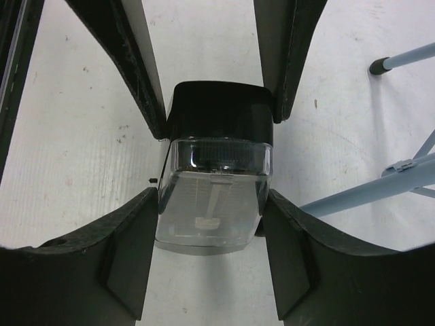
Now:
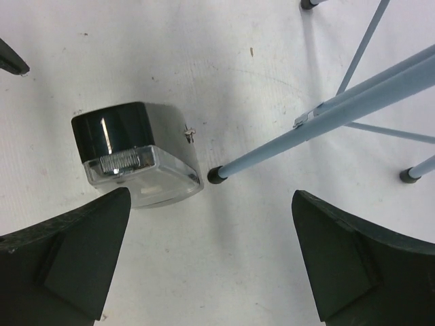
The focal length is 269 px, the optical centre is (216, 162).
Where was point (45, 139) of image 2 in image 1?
[82, 148]
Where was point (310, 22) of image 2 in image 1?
[378, 87]
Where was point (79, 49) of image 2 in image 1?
hidden
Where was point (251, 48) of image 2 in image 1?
[315, 100]
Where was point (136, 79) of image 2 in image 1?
hidden
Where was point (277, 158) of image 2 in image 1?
[333, 221]
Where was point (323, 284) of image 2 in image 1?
on the gripper
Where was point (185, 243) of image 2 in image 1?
[209, 305]
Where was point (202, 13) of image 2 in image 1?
hidden
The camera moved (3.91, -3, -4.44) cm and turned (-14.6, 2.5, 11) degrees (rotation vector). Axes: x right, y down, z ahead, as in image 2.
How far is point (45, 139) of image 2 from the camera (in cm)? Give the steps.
In image 1: (82, 148)
Lens distortion: small
Corrected for the turn = (82, 148) rotated by (14.6, -2.5, -11) degrees = (55, 105)
Parallax in y = 105 − 139 = -34 px
Pixels from centre = 105 − 162 = -57 px
Depth = (focal length × move down − pixels from centre × move ahead) / parallax = (269 × (-3) − (-57) × (-4.44)) / (-34) = (-807 − 253.08) / (-34) = -1060.08 / (-34) = 31.2 cm
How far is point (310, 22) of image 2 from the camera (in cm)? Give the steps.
In image 1: (378, 87)
Lens distortion: small
Corrected for the turn = (378, 87) rotated by (14.6, -2.5, -11) degrees = (356, -24)
Parallax in x = 356 − 310 = 46 px
Pixels from centre = 356 − 216 = 140 px
Depth = (focal length × move right − pixels from centre × move ahead) / parallax = (269 × 3.91 − 140 × (-4.44)) / 46 = (1051.79 − (-621.6)) / 46 = 1673.39 / 46 = 36.4 cm
